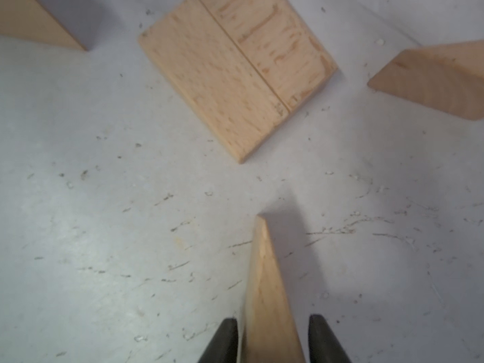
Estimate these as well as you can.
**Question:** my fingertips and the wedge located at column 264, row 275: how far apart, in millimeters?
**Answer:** The wedge located at column 264, row 275 is 26 mm away.

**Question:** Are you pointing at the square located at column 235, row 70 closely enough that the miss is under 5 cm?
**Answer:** no

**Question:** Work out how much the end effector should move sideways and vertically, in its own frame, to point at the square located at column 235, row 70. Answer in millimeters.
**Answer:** Move the gripper 16 mm left and 90 mm up.

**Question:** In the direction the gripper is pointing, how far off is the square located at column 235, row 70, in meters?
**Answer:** It's 0.046 m.

